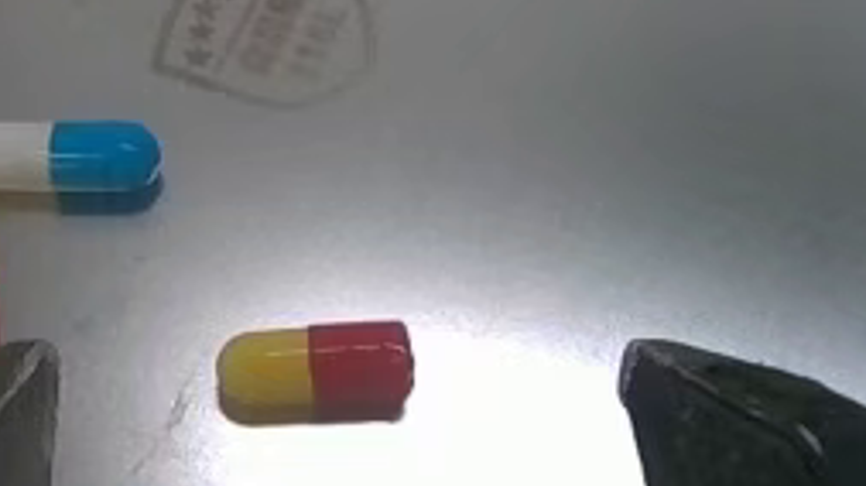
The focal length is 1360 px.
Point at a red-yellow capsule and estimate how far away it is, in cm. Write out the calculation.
Pixel: (316, 367)
Opposite edges: (216, 377), (411, 371)
Apparent size = sqrt((411 - 216)^2 + (377 - 371)^2) = 195 px
True size: about 1.8 cm
Depth = focal length * true size / apparent size = 1360 * 1.8 / 195 = 12.6 cm
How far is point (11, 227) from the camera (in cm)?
14.1
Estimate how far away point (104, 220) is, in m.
0.141
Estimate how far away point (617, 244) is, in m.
0.136
